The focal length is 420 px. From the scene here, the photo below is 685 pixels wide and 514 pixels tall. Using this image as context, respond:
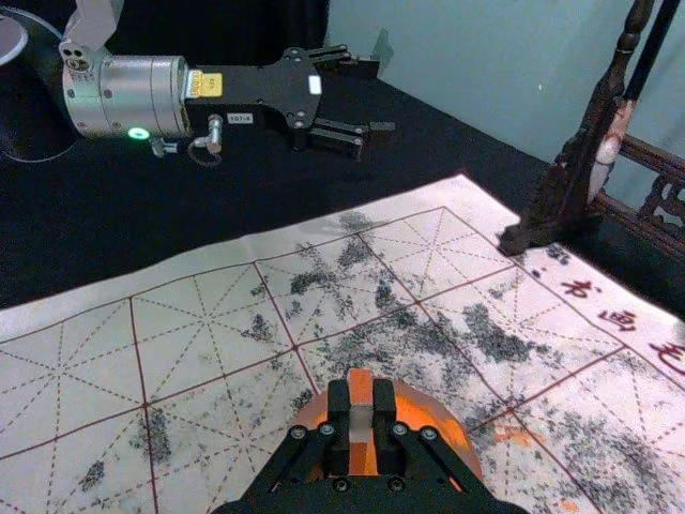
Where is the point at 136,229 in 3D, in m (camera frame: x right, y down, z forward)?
(-0.192, -0.026, 0.396)

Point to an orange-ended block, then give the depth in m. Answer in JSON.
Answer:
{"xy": [360, 390], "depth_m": 0.159}

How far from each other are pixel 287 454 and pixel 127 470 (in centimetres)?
14.9

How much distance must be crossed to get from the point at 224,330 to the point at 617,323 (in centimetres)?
27.7

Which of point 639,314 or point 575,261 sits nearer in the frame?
point 639,314

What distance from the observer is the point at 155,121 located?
0.949ft

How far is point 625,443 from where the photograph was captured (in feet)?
0.749

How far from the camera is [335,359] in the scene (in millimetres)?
280

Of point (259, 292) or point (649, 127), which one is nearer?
point (259, 292)

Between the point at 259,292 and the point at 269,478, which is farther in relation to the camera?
the point at 259,292

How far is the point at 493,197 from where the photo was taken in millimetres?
428

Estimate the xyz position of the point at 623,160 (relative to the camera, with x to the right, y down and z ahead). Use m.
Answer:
(0.266, -0.091, 0.392)

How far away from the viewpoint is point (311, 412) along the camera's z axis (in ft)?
0.774

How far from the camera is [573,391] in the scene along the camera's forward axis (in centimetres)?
25.4

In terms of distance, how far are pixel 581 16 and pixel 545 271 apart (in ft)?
0.858

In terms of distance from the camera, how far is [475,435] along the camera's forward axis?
23.6 centimetres

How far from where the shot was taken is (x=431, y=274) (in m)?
0.342

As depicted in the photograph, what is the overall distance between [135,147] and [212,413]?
410 millimetres
